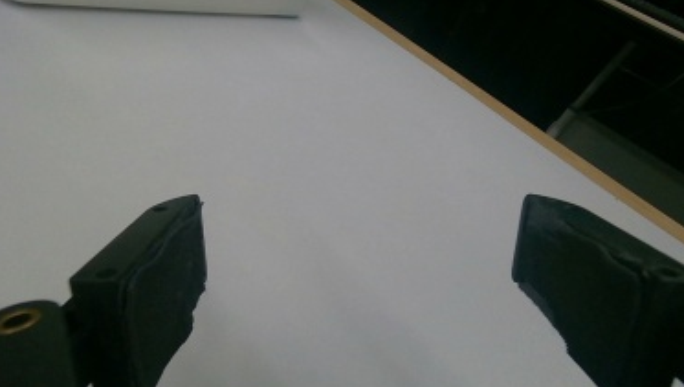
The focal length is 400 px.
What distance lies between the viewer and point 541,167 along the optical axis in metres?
0.36

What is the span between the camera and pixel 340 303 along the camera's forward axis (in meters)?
0.18

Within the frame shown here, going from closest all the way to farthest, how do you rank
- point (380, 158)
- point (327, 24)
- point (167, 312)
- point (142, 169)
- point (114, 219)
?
point (167, 312) → point (114, 219) → point (142, 169) → point (380, 158) → point (327, 24)

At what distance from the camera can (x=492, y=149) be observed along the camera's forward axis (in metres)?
0.35

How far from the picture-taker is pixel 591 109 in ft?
5.11

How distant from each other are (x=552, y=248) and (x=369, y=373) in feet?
0.34

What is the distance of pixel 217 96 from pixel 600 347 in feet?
0.82

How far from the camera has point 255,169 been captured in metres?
0.23

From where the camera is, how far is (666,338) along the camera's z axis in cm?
6.9

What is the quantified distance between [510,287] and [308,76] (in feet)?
0.72

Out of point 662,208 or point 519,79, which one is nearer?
point 662,208

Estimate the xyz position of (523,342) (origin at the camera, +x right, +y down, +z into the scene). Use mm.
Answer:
(91, 75, 205)

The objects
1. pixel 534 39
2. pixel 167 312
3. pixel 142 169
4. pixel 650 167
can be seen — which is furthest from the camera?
pixel 534 39

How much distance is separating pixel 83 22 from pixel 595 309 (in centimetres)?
33.7

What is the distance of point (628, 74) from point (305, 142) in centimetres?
162.7

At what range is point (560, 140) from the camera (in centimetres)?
164.2

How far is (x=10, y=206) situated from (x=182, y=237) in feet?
0.43

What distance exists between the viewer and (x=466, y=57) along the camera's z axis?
1.72 metres

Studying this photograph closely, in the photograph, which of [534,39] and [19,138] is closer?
[19,138]

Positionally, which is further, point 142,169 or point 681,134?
point 681,134

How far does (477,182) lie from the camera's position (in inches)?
11.93

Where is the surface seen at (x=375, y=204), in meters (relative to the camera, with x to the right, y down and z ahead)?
(0.020, 0.007, 0.241)

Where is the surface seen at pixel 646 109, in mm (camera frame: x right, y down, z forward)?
(1137, -316, 1531)
